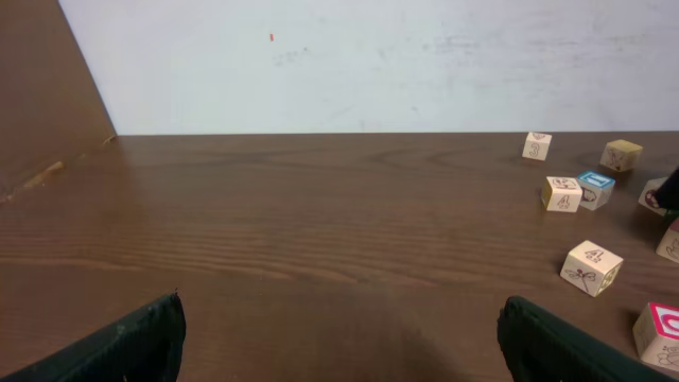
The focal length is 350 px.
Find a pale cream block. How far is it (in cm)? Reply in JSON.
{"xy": [536, 148], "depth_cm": 48.6}
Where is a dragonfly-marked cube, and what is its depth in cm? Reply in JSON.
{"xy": [592, 264], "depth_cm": 28.1}
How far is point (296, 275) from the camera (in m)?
0.334
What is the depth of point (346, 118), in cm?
60.4
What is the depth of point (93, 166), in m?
0.576
